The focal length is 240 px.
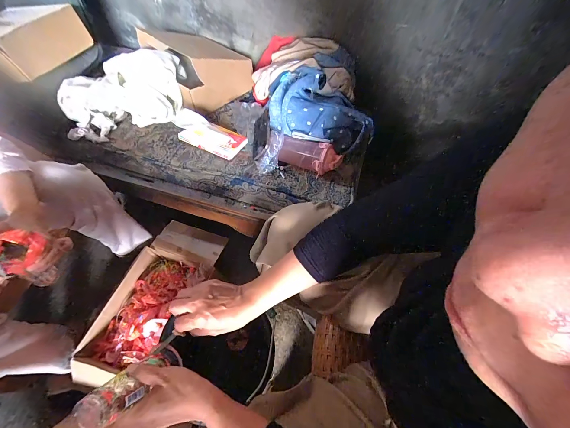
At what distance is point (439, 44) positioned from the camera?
69.2 cm

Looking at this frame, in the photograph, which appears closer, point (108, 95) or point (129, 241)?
point (108, 95)

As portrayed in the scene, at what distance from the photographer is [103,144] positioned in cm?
70.4

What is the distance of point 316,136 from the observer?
0.662m

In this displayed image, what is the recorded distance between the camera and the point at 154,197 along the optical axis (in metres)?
0.738

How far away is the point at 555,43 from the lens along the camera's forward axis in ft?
2.101

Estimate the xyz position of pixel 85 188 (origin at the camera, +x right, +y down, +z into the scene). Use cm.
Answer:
(-46.9, -6.0, 56.7)

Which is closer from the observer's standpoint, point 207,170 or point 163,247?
point 207,170

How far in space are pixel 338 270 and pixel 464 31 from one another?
2.445 ft

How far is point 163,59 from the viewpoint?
670mm

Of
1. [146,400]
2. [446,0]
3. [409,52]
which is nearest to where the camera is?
[146,400]

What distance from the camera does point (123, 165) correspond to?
0.719 m

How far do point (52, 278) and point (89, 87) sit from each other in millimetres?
500

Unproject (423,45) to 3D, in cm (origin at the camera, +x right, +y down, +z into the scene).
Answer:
(42.3, -51.6, 73.5)

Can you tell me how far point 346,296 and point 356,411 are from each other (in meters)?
0.164

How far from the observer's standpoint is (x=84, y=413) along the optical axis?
0.907 feet

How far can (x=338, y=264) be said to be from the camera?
17.01 inches

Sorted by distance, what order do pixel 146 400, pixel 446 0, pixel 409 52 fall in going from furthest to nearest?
pixel 409 52, pixel 446 0, pixel 146 400

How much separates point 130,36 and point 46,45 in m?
0.396

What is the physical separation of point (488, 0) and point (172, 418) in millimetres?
1058

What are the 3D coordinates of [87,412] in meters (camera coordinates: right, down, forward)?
(-0.229, 0.229, 0.279)

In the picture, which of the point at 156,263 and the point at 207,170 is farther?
the point at 156,263

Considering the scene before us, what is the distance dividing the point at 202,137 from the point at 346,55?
49.8cm
